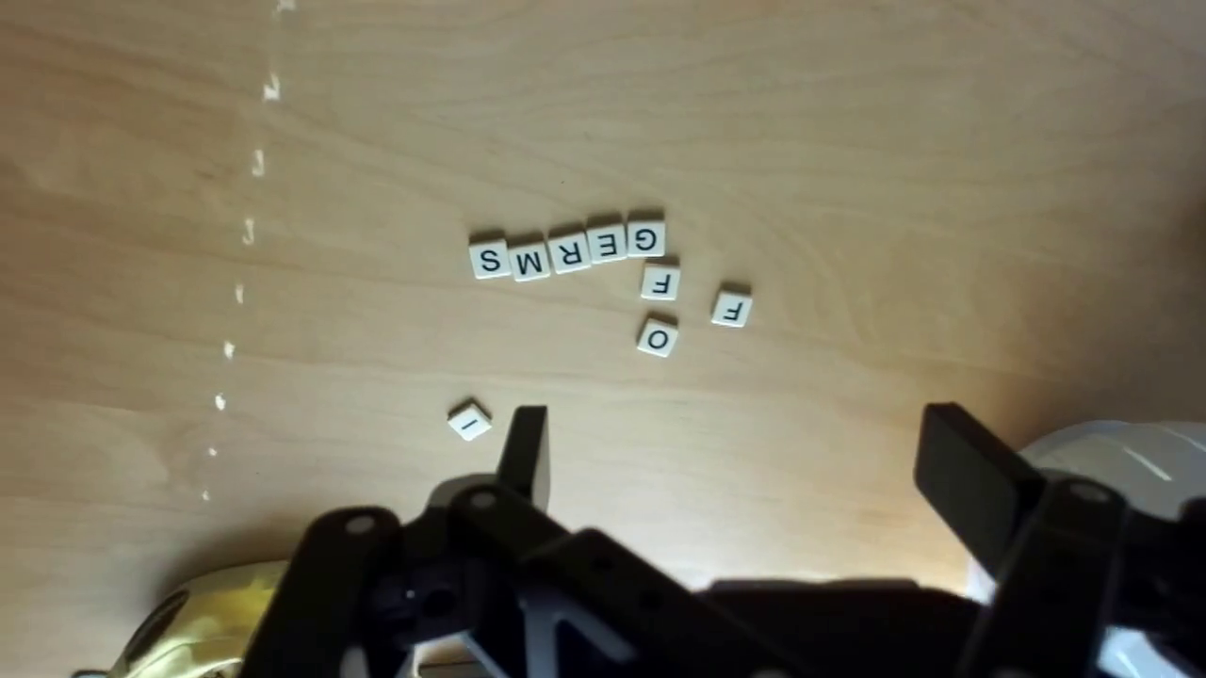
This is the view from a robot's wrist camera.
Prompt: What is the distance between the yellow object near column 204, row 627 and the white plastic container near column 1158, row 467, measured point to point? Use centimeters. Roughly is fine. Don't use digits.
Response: Fifty-three centimetres.

